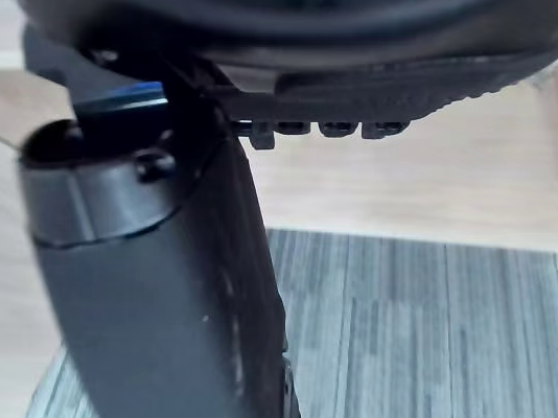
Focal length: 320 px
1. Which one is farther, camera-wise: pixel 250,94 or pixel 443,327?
pixel 443,327
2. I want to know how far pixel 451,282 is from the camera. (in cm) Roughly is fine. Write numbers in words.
fifty-eight centimetres
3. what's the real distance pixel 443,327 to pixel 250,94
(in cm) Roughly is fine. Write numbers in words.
sixty-two centimetres
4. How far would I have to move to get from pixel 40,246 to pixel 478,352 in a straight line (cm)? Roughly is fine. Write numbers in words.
sixty-seven centimetres
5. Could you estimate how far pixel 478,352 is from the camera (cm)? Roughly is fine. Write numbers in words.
fifty-four centimetres
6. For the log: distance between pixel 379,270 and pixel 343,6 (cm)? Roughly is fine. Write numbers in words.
sixty-two centimetres
